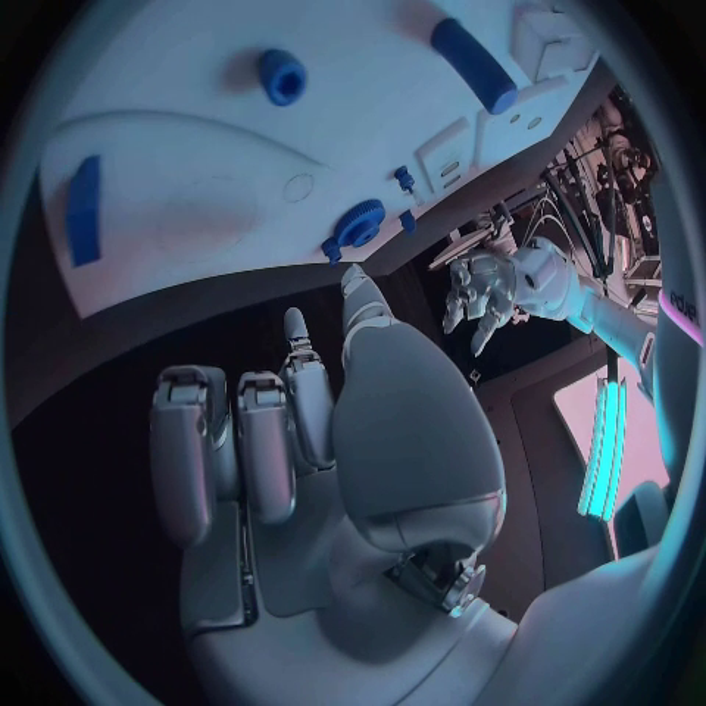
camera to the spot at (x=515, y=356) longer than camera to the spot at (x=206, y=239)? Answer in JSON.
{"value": true}
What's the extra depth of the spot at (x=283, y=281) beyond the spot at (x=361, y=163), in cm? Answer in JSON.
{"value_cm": 14.1}
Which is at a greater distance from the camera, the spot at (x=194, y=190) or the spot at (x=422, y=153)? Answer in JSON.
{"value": "spot at (x=422, y=153)"}
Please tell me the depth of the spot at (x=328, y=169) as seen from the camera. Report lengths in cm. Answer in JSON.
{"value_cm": 11.4}
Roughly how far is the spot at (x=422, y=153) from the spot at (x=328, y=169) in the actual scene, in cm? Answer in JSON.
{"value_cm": 8.8}
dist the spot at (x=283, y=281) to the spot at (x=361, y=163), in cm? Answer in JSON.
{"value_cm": 17.6}
